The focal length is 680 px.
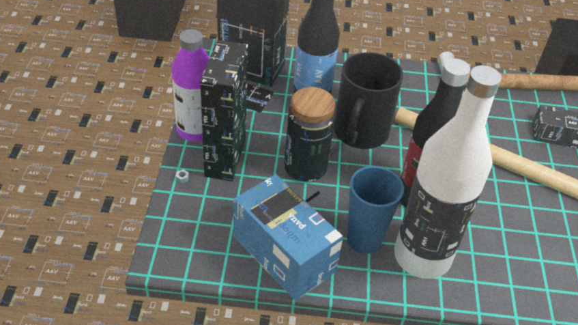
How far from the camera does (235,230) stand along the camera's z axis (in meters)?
0.88

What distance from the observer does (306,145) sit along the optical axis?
2.958 feet

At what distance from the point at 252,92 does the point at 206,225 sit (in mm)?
273

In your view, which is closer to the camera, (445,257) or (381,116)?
(445,257)

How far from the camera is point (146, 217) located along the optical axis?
2.960ft

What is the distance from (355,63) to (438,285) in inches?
13.43

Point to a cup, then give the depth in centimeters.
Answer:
[370, 216], 81.5 centimeters

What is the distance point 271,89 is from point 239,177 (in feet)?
0.64

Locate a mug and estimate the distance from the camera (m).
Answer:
(366, 102), 0.948 m

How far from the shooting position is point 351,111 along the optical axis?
38.25 inches

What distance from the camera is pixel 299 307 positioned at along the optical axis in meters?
0.84

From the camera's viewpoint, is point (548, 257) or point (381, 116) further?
point (381, 116)

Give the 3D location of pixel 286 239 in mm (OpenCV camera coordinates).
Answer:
(-2, 90, 796)

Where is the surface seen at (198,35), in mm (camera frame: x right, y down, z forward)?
(-119, -167, 901)

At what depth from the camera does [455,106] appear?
815 mm

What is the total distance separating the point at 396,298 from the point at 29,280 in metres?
1.11

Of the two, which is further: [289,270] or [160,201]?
[160,201]

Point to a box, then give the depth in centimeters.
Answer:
[286, 236], 79.9 centimeters

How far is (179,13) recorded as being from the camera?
7.836ft

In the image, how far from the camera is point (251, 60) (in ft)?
3.52
